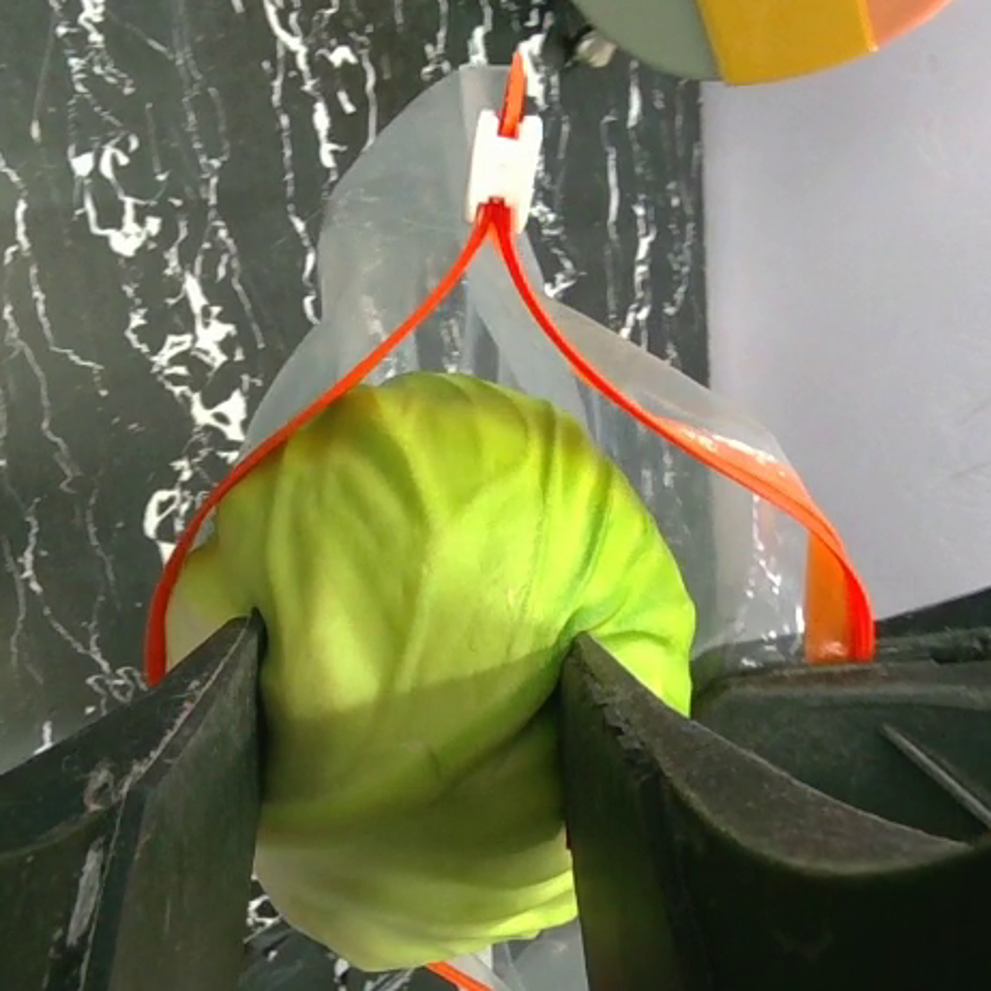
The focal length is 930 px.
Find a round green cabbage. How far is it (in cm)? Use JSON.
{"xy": [438, 537], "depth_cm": 13.1}
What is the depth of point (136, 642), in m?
0.373
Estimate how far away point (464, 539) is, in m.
0.132
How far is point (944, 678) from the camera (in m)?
0.174
